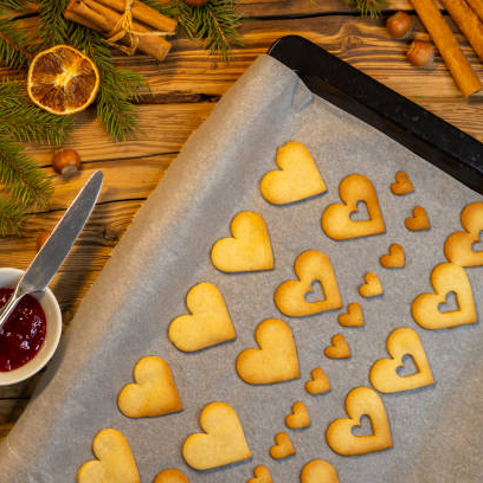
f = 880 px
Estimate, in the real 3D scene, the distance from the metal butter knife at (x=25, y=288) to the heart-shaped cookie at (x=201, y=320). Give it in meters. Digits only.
0.140
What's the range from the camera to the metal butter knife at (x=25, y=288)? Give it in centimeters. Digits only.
66.0
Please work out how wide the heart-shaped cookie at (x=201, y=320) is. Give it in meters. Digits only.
0.055
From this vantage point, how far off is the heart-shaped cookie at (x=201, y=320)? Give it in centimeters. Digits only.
69.5
